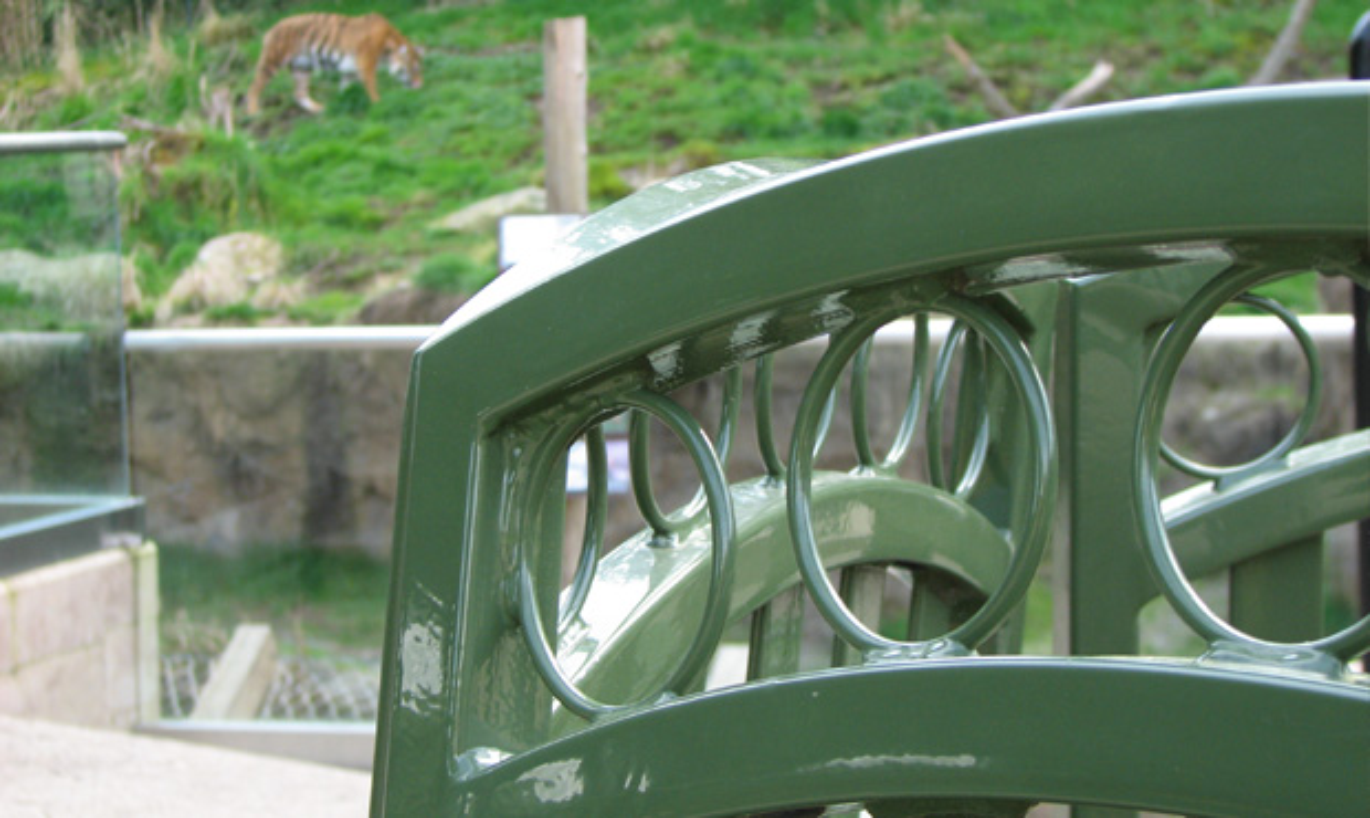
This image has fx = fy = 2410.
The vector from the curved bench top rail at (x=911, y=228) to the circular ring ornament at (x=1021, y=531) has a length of ten centimetres.
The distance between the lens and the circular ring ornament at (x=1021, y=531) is seventy-six centimetres.
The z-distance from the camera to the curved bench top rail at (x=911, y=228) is seventy-five centimetres.
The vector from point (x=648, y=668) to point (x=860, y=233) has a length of eighteen centimetres.
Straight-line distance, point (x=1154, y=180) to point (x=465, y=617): twenty-six centimetres.
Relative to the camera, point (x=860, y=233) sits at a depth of seventy-five centimetres.
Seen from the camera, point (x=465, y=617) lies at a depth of seventy-eight centimetres.
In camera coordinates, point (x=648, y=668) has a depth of eighty-four centimetres.
